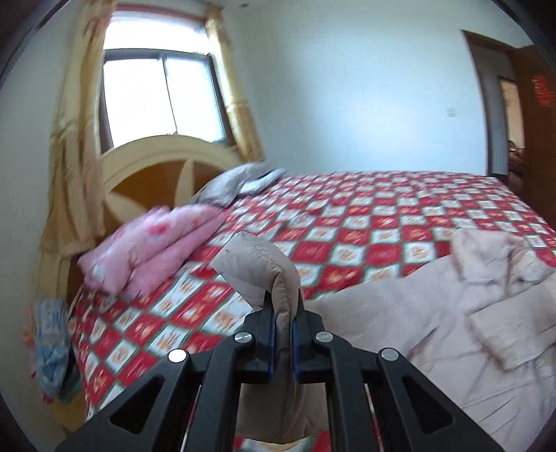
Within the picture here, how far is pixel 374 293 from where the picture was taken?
309mm

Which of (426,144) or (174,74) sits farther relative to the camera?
(426,144)

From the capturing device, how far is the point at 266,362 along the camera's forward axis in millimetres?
68

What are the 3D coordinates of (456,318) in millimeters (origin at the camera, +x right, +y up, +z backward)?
(271, -121, -230)

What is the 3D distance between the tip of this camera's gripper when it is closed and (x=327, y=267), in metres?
0.382

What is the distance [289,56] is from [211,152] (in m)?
1.434

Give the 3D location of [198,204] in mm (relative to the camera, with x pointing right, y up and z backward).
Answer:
(-469, 204, -1160)

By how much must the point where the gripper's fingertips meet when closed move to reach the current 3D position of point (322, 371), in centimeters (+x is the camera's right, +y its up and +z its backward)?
(1.5, -1.1, 6.6)

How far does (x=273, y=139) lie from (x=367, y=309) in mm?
2293

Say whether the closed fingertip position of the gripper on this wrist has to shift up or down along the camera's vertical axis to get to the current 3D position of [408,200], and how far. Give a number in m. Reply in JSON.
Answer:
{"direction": "up", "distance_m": 0.194}

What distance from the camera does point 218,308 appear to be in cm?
43.1

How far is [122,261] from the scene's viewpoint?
19.11 inches

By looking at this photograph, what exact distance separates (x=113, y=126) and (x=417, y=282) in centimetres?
155.1

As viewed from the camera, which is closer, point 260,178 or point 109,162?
point 109,162

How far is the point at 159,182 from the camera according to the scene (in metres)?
1.064

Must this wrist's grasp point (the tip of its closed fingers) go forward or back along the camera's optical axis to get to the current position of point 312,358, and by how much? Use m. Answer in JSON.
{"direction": "back", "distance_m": 0.061}

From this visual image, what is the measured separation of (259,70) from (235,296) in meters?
2.411

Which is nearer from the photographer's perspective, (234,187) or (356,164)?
(234,187)

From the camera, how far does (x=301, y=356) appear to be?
71 mm

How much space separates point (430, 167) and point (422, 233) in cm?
178.2

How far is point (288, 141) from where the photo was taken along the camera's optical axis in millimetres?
2167

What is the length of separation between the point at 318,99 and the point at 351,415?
2.332 m

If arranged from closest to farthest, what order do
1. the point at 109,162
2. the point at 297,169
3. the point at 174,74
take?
the point at 109,162 < the point at 174,74 < the point at 297,169

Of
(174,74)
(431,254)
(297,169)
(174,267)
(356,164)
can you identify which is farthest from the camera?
(297,169)

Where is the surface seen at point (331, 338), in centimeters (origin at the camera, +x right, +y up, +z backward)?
(2.0, -3.8, -7.6)

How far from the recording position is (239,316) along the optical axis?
0.398 meters

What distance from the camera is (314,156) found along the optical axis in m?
2.153
